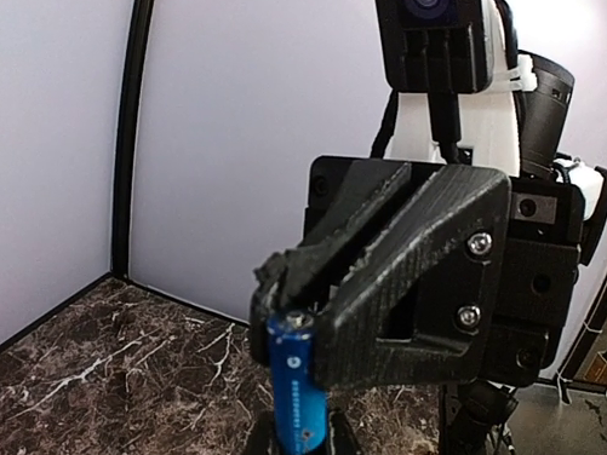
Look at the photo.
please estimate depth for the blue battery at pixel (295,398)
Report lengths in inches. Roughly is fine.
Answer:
Looks like 3 in.
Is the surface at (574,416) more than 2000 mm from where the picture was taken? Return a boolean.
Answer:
False
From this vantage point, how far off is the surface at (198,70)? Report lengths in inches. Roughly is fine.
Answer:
Looks like 29 in.
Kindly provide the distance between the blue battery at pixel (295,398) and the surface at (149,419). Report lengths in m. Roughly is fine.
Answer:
The distance is about 0.56 m.
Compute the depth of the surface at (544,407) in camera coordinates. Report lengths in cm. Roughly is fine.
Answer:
Approximately 67 cm.
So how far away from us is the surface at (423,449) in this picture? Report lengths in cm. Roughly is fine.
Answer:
Somewhere near 56 cm.
